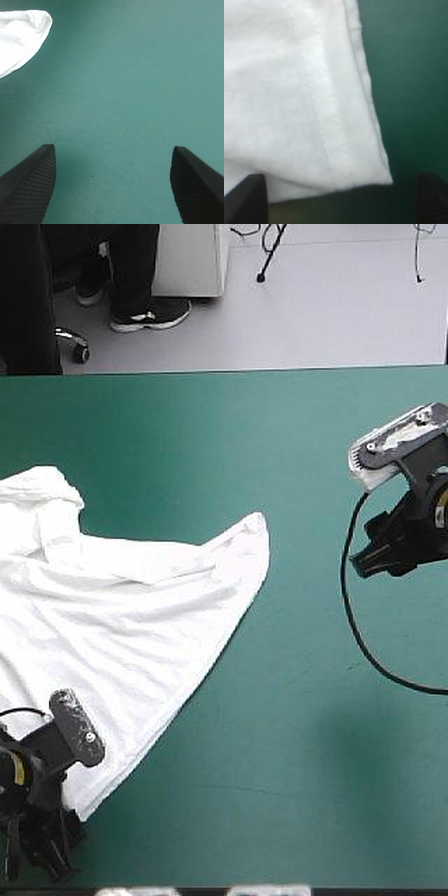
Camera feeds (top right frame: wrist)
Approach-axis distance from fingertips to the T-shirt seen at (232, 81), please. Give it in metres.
0.007 metres.
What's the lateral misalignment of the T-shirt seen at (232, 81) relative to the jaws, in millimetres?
Left: 38 millimetres.
